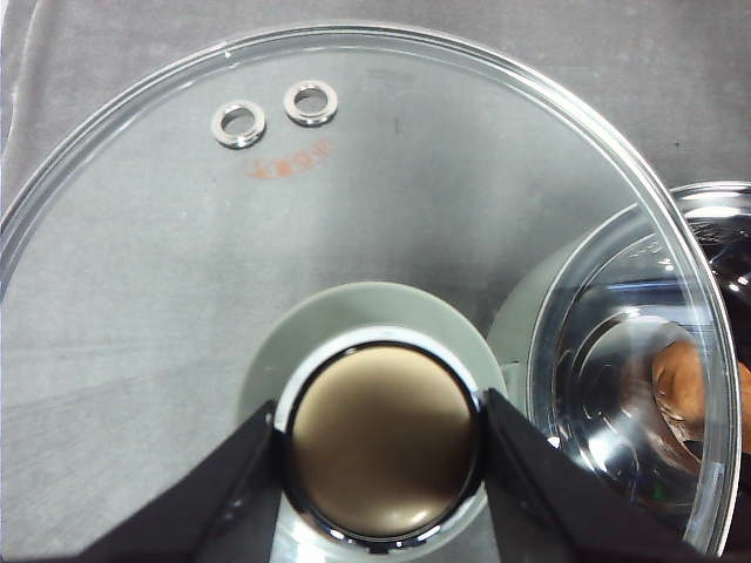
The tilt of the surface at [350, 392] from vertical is 83 deg.
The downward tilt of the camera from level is 75 deg.
